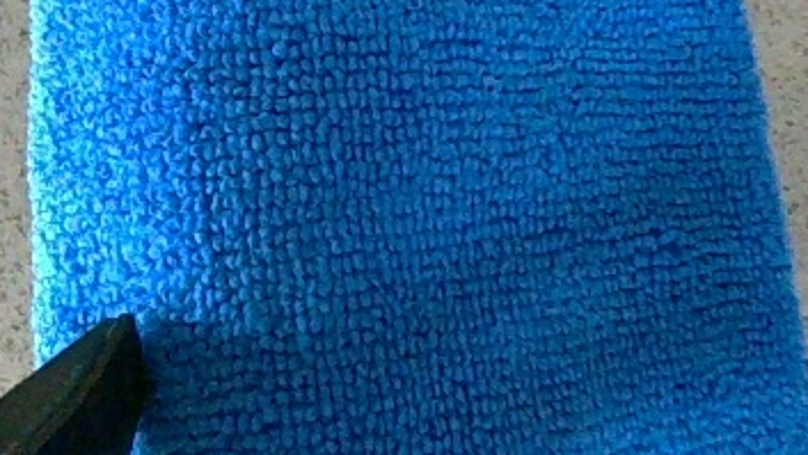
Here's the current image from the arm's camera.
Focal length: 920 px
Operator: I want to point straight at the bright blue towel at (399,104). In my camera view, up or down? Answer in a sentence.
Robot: Go up.
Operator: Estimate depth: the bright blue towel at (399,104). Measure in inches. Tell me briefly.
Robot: Roughly 4.2 inches from the viewpoint.
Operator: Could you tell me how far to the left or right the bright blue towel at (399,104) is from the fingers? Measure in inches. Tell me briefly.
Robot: About 0.4 inches to the left, I think.
